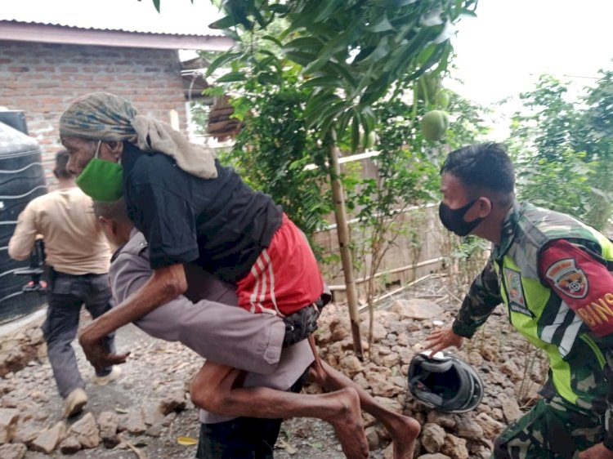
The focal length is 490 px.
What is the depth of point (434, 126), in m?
2.766
